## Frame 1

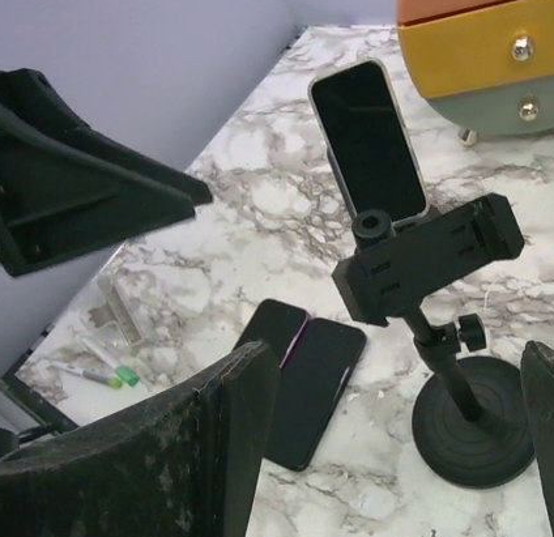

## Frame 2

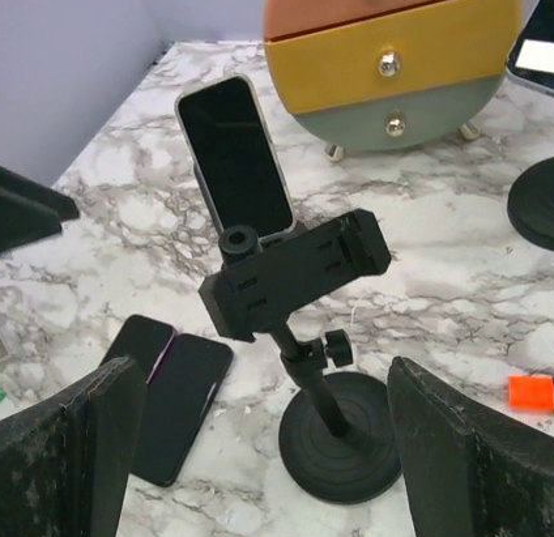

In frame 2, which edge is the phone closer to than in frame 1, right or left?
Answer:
left
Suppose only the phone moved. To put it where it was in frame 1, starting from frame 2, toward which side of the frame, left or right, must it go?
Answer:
right
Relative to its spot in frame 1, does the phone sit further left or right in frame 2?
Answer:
left
